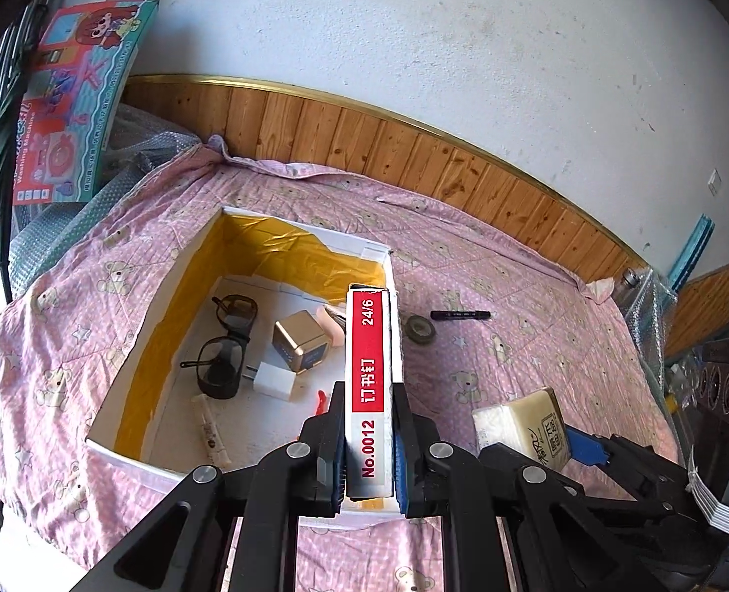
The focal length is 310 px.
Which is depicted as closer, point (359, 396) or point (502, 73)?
point (359, 396)

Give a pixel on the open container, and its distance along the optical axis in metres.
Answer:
(119,423), 0.165 metres

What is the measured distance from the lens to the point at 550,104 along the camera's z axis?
53.3cm

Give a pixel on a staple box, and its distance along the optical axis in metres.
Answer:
[371, 373], 0.093 metres

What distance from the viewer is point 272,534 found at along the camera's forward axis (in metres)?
0.047

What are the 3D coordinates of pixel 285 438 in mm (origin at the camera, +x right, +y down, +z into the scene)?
(-82, 147, 286)

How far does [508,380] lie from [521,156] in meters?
0.548

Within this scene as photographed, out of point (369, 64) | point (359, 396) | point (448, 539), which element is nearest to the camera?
point (448, 539)

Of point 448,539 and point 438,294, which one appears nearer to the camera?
point 448,539

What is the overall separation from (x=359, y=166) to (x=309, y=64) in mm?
286

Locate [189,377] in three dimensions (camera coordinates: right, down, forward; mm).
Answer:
(-196, 88, 294)

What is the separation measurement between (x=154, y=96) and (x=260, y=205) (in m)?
0.506

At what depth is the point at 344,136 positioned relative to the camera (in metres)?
0.646

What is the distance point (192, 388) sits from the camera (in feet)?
0.940

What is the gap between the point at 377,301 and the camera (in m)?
0.102

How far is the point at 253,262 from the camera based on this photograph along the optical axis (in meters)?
0.396

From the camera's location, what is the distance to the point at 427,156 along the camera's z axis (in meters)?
0.667

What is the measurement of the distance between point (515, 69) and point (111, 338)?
897 mm

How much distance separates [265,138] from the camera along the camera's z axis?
2.129 ft
